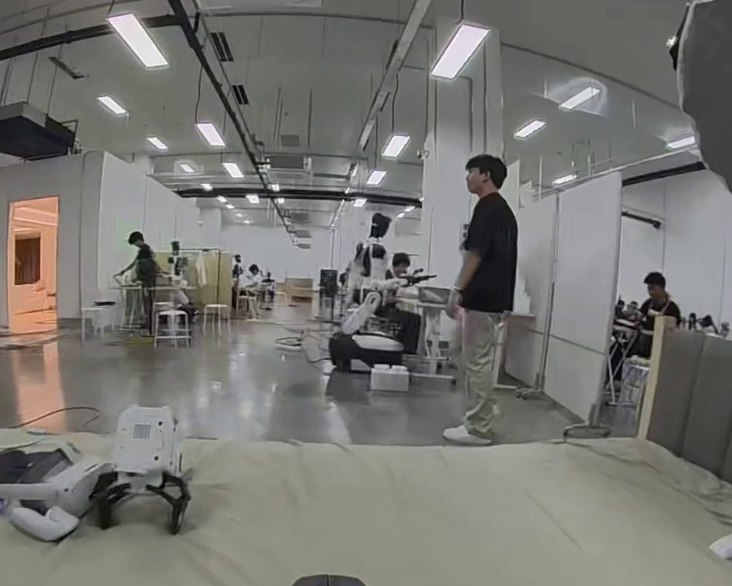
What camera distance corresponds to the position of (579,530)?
63.0cm

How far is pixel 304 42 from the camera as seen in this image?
6.068m

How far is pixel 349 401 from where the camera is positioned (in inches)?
126.16

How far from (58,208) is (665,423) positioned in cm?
762.7

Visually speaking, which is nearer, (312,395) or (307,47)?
(312,395)

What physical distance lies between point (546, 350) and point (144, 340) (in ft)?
15.459

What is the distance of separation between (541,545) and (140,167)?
8007 mm

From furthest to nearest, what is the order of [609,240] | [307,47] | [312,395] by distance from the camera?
[307,47], [312,395], [609,240]

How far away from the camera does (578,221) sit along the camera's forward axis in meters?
3.118

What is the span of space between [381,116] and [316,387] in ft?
17.296

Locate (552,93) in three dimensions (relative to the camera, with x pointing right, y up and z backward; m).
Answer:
(3.029, 3.387, -6.452)

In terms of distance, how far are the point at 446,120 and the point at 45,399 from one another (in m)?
5.896

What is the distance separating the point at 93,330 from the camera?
5.532 m

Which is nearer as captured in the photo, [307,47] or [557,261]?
[557,261]

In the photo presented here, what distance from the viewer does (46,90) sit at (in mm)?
5237

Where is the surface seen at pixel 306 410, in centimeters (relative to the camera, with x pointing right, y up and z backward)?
(-40.9, -80.0, -290.2)

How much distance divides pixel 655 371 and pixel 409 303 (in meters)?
3.189

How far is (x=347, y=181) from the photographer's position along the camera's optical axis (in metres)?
7.613

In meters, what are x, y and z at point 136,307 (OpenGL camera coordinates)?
(-3.326, -0.099, -5.824)

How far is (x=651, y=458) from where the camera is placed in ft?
3.162

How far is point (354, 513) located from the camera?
26.56 inches

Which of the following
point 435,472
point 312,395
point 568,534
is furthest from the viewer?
point 312,395

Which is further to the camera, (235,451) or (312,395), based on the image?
(312,395)
